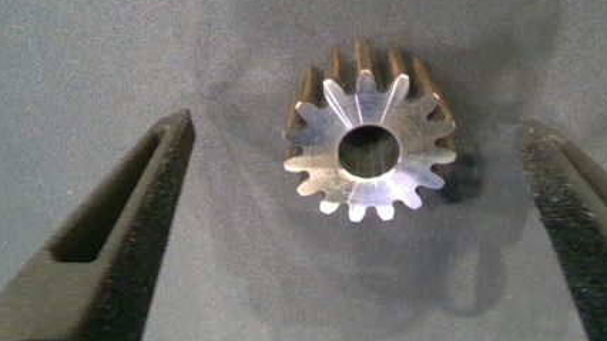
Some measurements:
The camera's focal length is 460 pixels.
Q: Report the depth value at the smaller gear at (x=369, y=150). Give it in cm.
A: The depth is 12.3 cm.
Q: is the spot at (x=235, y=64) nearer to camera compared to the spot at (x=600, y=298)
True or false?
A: False
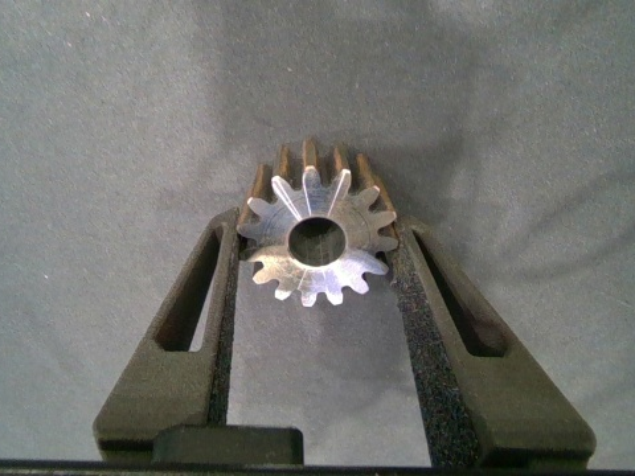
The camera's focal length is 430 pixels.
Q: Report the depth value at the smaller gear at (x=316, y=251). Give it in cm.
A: The depth is 11.9 cm.
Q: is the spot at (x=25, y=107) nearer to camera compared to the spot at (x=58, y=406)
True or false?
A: True
